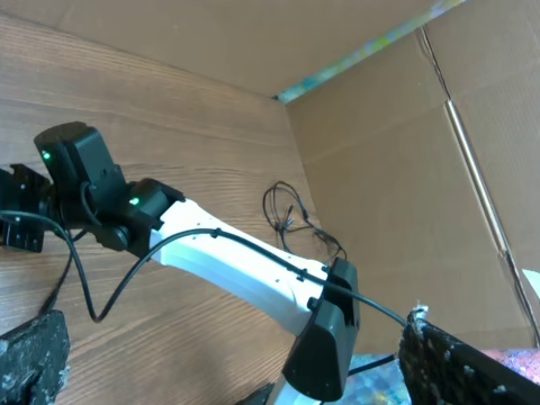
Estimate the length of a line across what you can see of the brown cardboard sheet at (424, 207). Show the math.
Actual span ≈ 37.2 cm
Opposite edges: (340, 238), (474, 189)
Span in pixels = sqrt((474 - 340)^2 + (238 - 189)^2) = 143 px
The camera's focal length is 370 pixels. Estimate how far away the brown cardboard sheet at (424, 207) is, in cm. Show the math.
Distance = focal length * actual span / span in pixels = 370 * 37.2 / 143 = 96.3 cm
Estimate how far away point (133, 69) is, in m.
0.777
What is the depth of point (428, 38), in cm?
93.5
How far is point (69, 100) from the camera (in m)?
0.643
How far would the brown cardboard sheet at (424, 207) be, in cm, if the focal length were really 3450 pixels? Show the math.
Distance = focal length * actual span / span in pixels = 3450 * 37.2 / 143 = 897.5 cm
